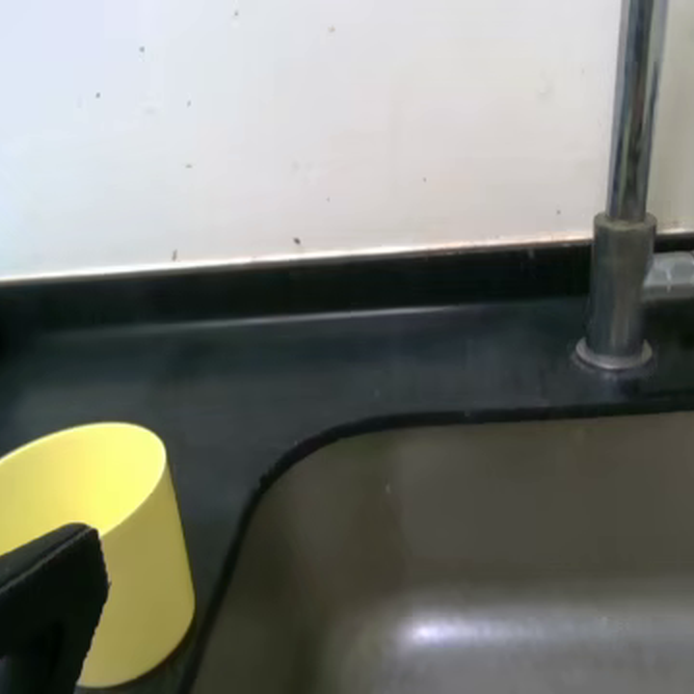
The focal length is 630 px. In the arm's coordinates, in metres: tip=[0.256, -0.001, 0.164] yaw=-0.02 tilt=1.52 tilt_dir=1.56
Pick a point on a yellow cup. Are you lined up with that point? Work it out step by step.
Yellow cup: at (147, 579)
Going straight down, the gripper lands: below the picture
Gap right in the picture ≈ -0.112 m
Gap up in the picture ≈ 0.087 m
Picture right, in the arm's axes = (cos(yaw), sin(yaw)) = (cos(-0.02), sin(-0.02)) = (1.000, -0.020)
Picture up, in the arm's axes = (-sin(yaw), cos(yaw)) = (0.020, 1.000)
Move = gap right × picture right + gap up × picture up = -0.112 × (1.000, -0.020) + 0.087 × (0.020, 1.000) = (-0.110, 0.089) m
Goal = tip + move = (0.256, -0.001) + (-0.110, 0.089) = (0.146, 0.088) m
Length of the move = √((-0.110)² + 0.089²) = 0.141 m
Lined up (within 0.02 m)? 0.141 ≥ 0.02, so no
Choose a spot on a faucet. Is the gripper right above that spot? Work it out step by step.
Faucet: at (627, 193)
Going straight down, the gripper lands: below the picture
Gap right in the picture ≈ 0.116 m
Gap up in the picture ≈ 0.303 m
Picture right, in the arm's axes = (cos(yaw), sin(yaw)) = (cos(-0.02), sin(-0.02)) = (1.000, -0.020)
Picture up, in the arm's axes = (-sin(yaw), cos(yaw)) = (0.020, 1.000)
Move = gap right × picture right + gap up × picture up = 0.116 × (1.000, -0.020) + 0.303 × (0.020, 1.000) = (0.122, 0.301) m
Goal = tip + move = (0.256, -0.001) + (0.122, 0.301) = (0.378, 0.300) m
Length of the move = √(0.122² + 0.301²) = 0.325 m
Lined up (within 0.02 m)? 0.325 ≥ 0.02, so no
